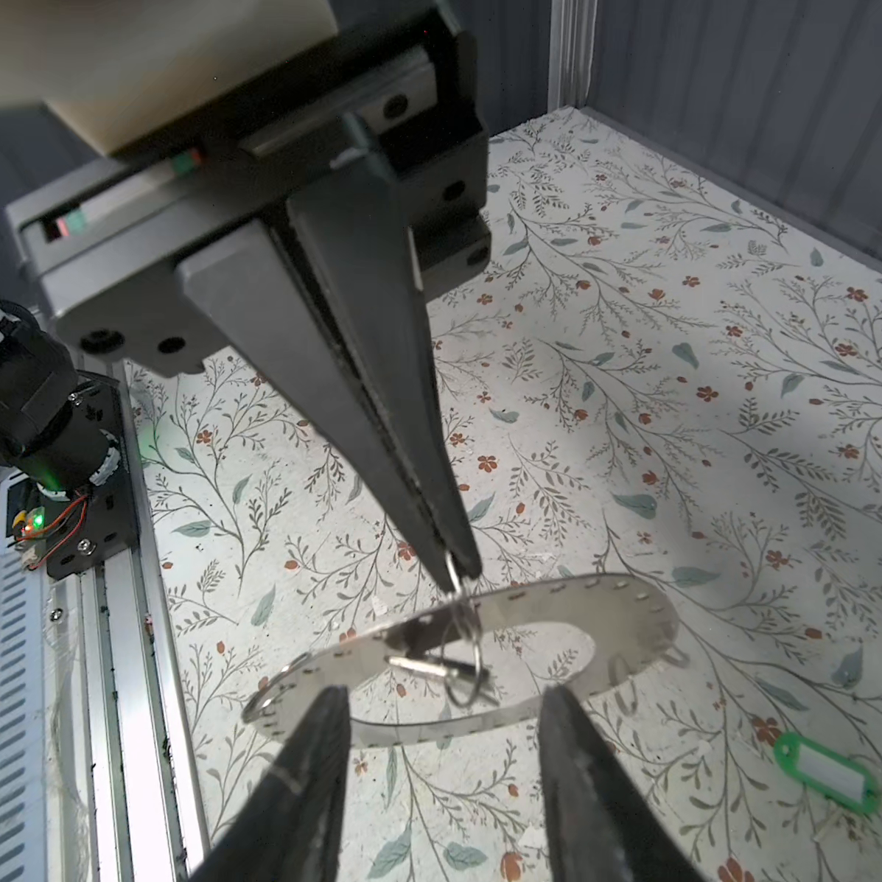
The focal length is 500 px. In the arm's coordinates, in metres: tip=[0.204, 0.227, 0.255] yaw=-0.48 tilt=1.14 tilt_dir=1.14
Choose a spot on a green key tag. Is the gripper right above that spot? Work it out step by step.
Green key tag: at (824, 768)
Going straight down, the gripper lands at: (485, 805)
Error right in the picture ≈ 0.189 m
Error up in the picture ≈ 0.014 m
Picture right, in the arm's axes = (cos(yaw), sin(yaw)) = (cos(-0.48), sin(-0.48)) = (0.887, -0.462)
Picture up, in the arm's axes = (-sin(yaw), cos(yaw)) = (0.462, 0.887)
Move = error right × picture right + error up × picture up = 0.189 × (0.887, -0.462) + 0.014 × (0.462, 0.887) = (0.174, -0.075) m
New position = tip + move = (0.204, 0.227) + (0.174, -0.075) = (0.378, 0.152) m
Length of the move = √(0.174² + (-0.075)²) = 0.189 m
Lined up (within 0.02 m)? 0.189 ≥ 0.02, so no
